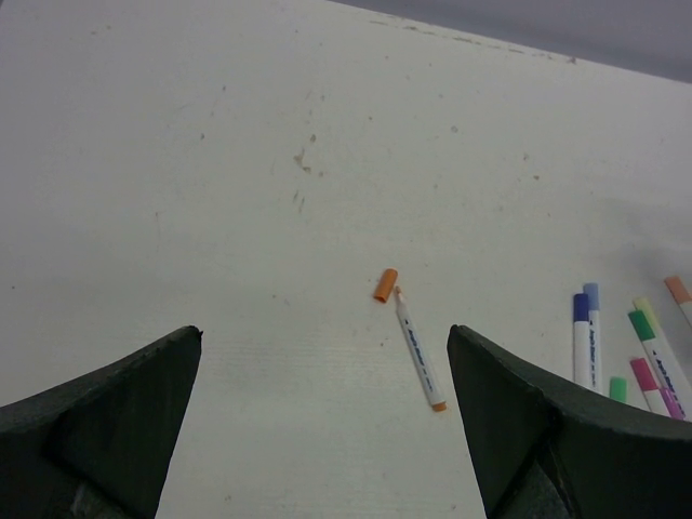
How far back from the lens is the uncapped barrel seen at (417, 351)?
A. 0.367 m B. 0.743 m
A.

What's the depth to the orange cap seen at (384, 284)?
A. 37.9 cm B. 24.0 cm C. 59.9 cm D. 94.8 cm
A.

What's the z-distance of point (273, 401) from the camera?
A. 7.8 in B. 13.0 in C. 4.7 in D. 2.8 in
B.

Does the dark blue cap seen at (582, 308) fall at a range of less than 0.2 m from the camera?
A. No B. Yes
A.

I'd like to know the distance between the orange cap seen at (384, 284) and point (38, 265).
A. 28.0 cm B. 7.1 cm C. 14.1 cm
A.

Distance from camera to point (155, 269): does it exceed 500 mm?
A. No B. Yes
A.

